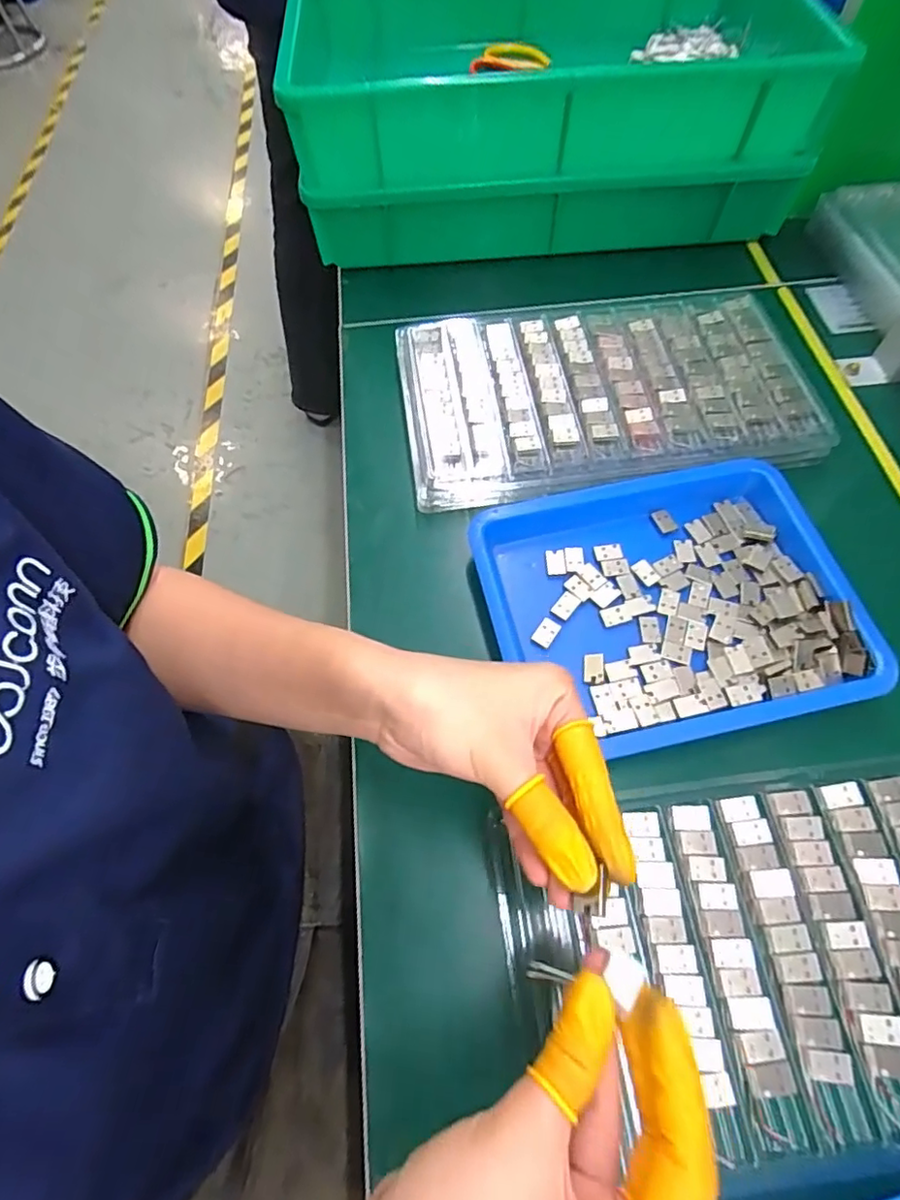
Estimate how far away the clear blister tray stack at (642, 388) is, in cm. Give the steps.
Edge pixels: (406, 433), (810, 383)
Physical size ≈ 30.9 cm
Size in the image = √((810 − 406)² + (433 − 383)²) = 407 px
Focal length ≈ 590 px
Depth = focal length × physical size / size in the image = 590 × 30.9 / 407 = 44.8 cm
